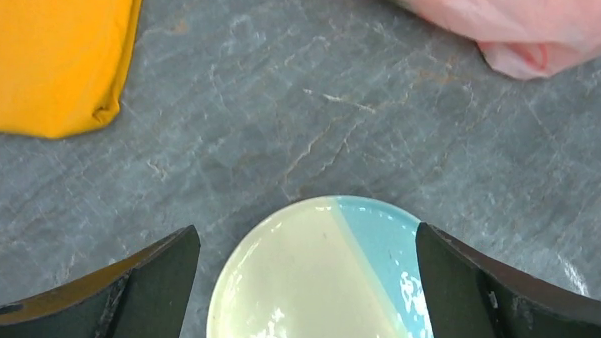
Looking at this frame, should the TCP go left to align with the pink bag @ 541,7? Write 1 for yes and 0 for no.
0
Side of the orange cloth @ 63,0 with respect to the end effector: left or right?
Left!
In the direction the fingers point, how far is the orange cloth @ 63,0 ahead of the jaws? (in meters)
Still 0.278 meters.
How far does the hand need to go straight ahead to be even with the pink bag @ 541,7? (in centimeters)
The pink bag @ 541,7: 21.8 centimeters.
